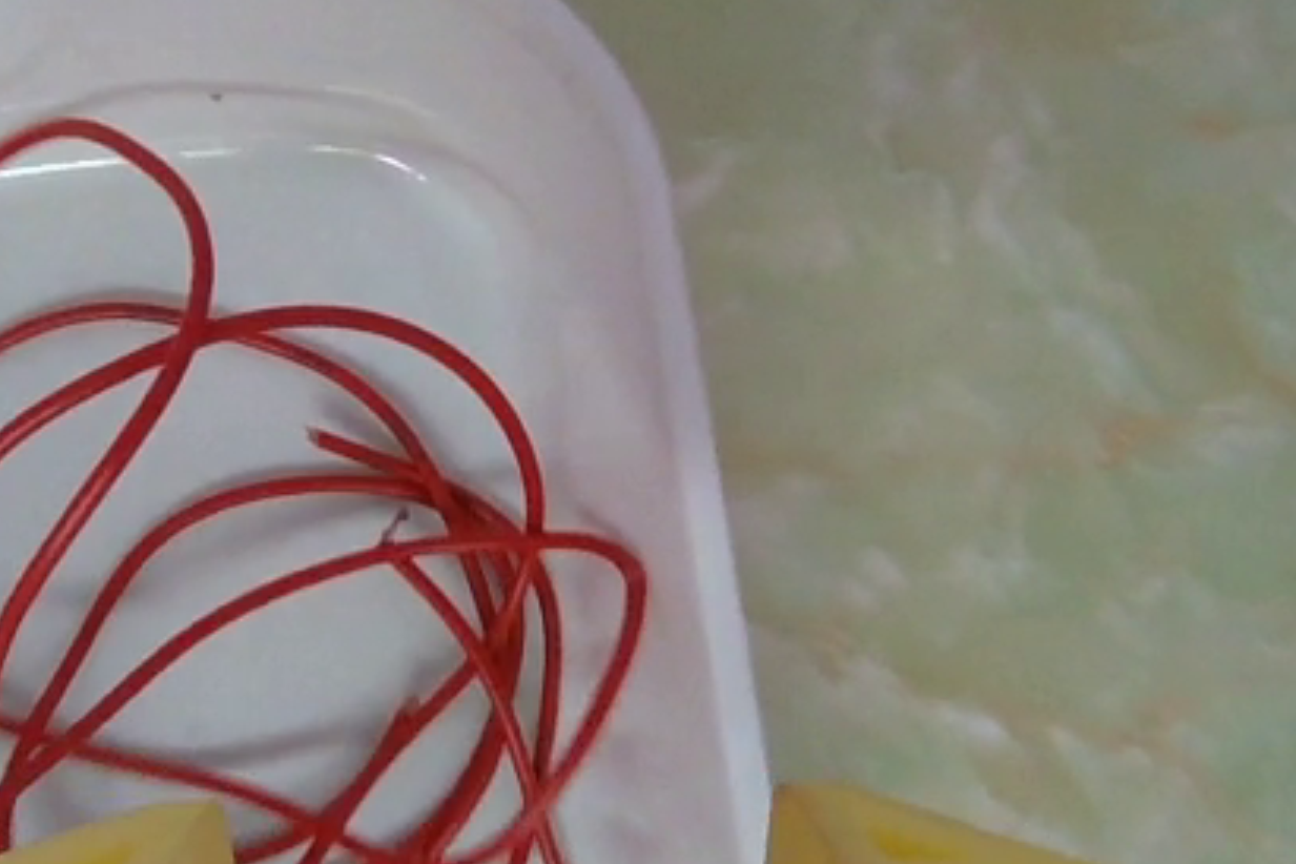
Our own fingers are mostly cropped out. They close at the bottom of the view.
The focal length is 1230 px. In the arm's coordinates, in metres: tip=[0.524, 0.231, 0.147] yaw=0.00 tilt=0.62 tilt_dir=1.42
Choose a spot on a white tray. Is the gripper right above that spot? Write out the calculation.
White tray: pixel (411, 140)
Spot straight below the gripper: (424, 705)
Offset right in the image ≈ -0.002 m
Offset up in the image ≈ 0.100 m
Image right, in the arm's axes = (cos(yaw), sin(yaw)) = (cos(0.00), sin(0.00)) = (1.000, 0.000)
Image up, in the arm's axes = (-sin(yaw), cos(yaw)) = (0.000, 1.000)
Move = offset right · image right + offset up · image up = -0.002 · (1.000, 0.000) + 0.100 · (0.000, 1.000) = (-0.002, 0.100) m
New position = tip + move = (0.524, 0.231) + (-0.002, 0.100) = (0.522, 0.331) m
Distance to move = √((-0.002)² + 0.100²) = 0.100 m
Lined up (within 0.02 m)? 0.100 ≥ 0.02, so no
